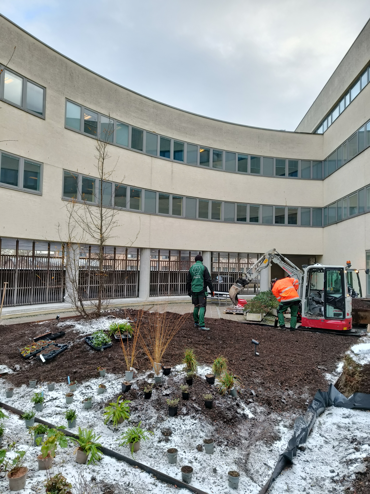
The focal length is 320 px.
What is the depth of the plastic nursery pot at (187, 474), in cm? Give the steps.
Edge pixels: (187, 465), (187, 483)
Real span ≈ 17.2 cm
Span in the image = 483 - 465 = 18 px
Depth = focal length × real span / span in the image = 320 × 17.2 / 18 = 305.8 cm
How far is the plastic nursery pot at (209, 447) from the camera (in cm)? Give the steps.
Edge pixels: (208, 438), (208, 454)
Real span ≈ 16.8 cm
Span in the image = 454 - 438 = 16 px
Depth = focal length × real span / span in the image = 320 × 16.8 / 16 = 336.0 cm
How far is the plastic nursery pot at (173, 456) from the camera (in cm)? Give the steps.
Edge pixels: (172, 447), (172, 463)
Real span ≈ 16.6 cm
Span in the image = 463 - 447 = 16 px
Depth = focal length × real span / span in the image = 320 × 16.6 / 16 = 332.0 cm
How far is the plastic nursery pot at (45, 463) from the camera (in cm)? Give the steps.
Edge pixels: (36, 458), (53, 458)
Real span ≈ 15.8 cm
Span in the image = 53 - 36 = 17 px
Depth = focal length × real span / span in the image = 320 × 15.8 / 17 = 297.4 cm
